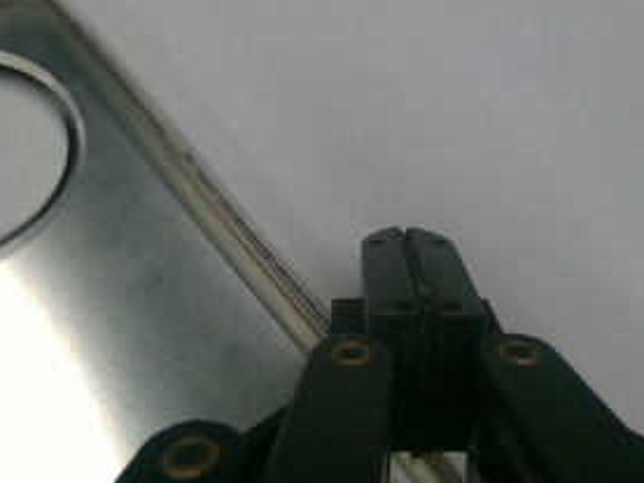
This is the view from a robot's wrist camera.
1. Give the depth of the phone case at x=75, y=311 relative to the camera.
4.3 in
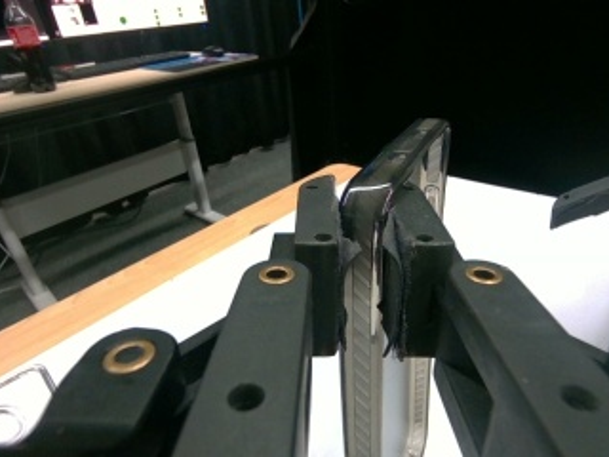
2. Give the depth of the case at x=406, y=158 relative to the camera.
4.1 in
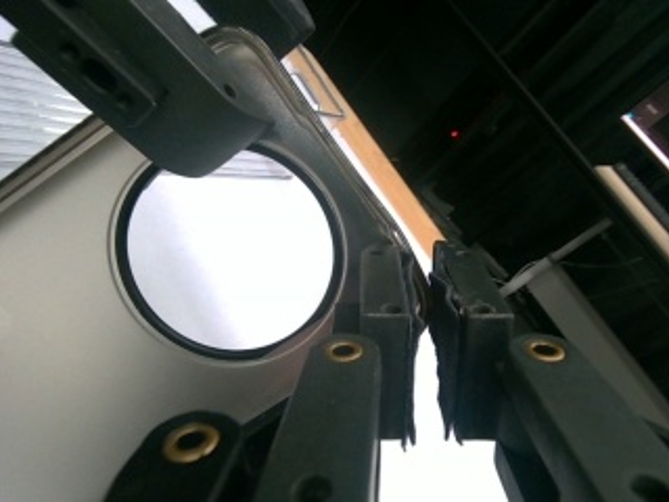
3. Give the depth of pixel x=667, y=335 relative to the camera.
63.7 in
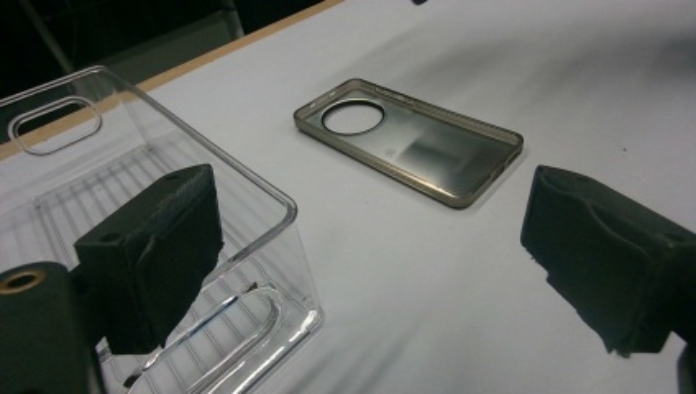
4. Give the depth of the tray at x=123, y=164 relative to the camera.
11.8 in
